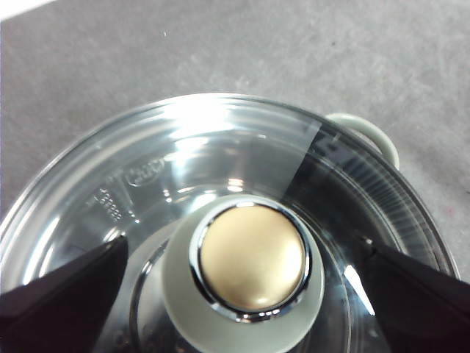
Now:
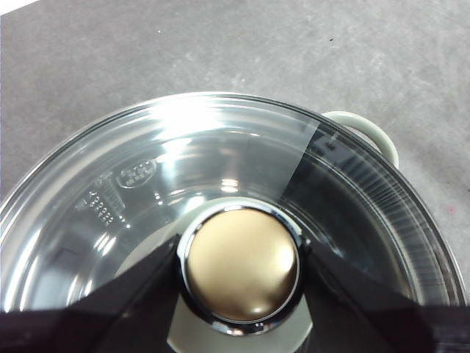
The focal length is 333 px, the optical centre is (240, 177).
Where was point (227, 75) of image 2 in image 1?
[231, 77]
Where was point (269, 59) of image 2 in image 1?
[273, 62]
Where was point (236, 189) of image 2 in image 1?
[241, 188]
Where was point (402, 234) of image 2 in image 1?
[402, 233]
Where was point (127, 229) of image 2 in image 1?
[135, 225]
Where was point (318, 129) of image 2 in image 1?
[320, 131]
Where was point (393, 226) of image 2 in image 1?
[394, 226]
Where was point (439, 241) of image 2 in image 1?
[438, 241]
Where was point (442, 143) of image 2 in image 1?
[442, 146]
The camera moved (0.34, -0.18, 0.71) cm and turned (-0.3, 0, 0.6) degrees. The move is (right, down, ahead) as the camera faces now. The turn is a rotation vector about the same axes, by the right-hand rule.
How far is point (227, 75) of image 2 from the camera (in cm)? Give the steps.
In image 1: (231, 77)
Lens distortion: small
Without the rotation = (231, 77) rotated by (0.3, 0, -0.6) degrees = (230, 75)
Parallax in x = 230 - 227 = 3 px, too small to triangulate
Depth by eye ≈ 41.0 cm
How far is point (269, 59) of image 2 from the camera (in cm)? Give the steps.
In image 1: (273, 62)
Lens distortion: small
Without the rotation = (273, 62) rotated by (0.3, 0, -0.6) degrees = (272, 60)
Parallax in x = 272 - 269 = 3 px, too small to triangulate
Depth by eye ≈ 43.0 cm
